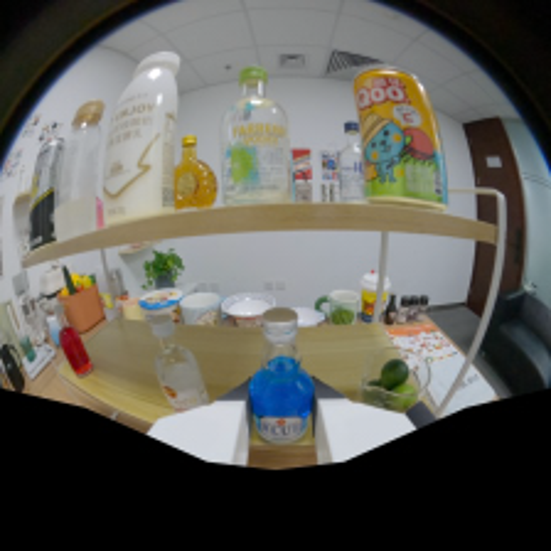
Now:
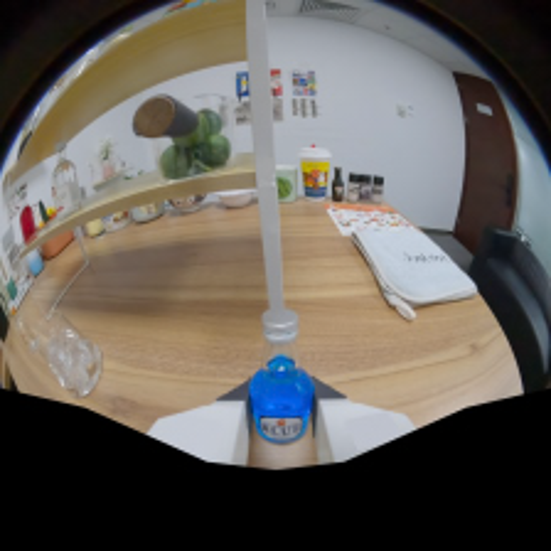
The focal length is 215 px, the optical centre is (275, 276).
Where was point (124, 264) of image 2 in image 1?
hidden
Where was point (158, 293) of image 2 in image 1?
hidden
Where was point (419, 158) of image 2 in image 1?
[436, 237]
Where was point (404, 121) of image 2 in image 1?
hidden
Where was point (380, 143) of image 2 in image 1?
hidden
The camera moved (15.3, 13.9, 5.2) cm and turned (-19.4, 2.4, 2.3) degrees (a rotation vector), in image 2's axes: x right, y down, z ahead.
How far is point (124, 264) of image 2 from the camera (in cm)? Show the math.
Same point in image 1: hidden, so can't triangulate
Depth ≈ 35.6 cm
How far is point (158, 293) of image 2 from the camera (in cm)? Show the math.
Same point in image 1: hidden, so can't triangulate
Depth ≈ 27.9 cm
